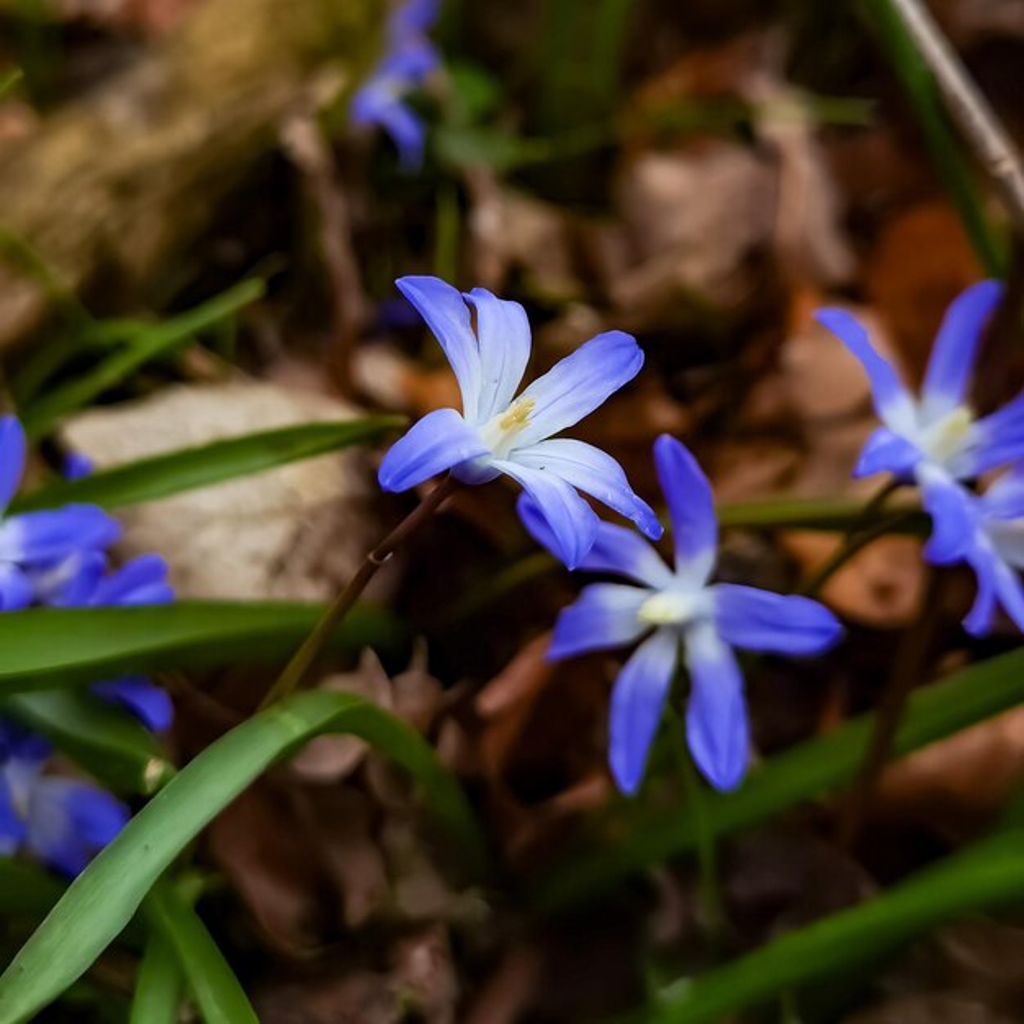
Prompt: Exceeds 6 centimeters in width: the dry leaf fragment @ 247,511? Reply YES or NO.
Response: NO

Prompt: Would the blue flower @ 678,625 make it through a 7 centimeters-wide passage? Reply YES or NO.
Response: YES

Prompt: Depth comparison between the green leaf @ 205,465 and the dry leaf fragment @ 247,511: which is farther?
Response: the dry leaf fragment

